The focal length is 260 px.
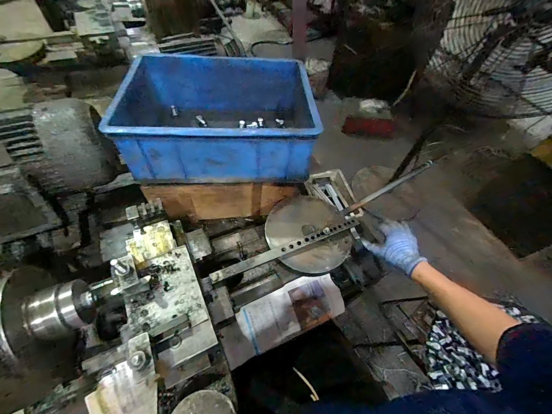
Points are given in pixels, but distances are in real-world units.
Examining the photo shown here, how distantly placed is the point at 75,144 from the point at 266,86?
45.9cm

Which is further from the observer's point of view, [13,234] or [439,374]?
[439,374]

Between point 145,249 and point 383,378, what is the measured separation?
674 mm

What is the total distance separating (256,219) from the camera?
0.73 meters

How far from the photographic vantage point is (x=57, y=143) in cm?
50.0

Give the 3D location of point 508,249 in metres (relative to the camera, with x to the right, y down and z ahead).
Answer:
(1.314, 0.243, 1.459)

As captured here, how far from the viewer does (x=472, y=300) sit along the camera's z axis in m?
0.44

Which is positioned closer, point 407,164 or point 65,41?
point 65,41

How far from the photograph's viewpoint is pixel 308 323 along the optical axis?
0.58 metres

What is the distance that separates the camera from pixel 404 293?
2.389 ft

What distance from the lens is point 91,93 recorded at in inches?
41.70

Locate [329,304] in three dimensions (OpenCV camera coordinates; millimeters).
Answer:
(124, 225, 598)

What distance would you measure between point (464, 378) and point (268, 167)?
0.63m

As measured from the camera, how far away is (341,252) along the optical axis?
543 millimetres

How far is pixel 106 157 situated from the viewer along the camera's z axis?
560 mm

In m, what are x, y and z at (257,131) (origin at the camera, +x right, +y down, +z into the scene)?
(-0.034, -0.136, 0.466)

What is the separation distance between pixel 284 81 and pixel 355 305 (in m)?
0.66

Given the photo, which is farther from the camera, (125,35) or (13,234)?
(125,35)

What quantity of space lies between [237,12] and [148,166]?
2.998 feet

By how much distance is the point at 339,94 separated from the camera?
8.128 feet

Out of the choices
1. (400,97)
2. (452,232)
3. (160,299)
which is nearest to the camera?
(160,299)

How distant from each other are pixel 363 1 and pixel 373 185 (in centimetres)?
135.1

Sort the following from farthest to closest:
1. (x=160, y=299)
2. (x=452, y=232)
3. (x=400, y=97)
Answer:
(x=400, y=97) → (x=452, y=232) → (x=160, y=299)
